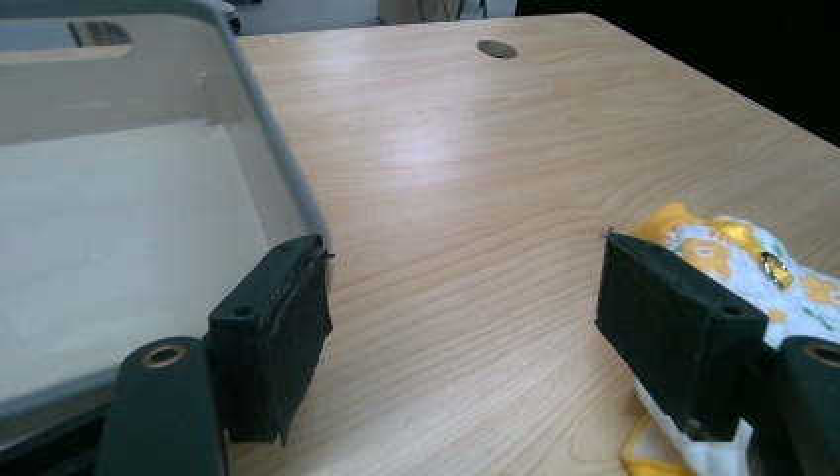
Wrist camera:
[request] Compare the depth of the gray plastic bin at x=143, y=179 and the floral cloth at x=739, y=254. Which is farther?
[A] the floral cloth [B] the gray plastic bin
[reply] B
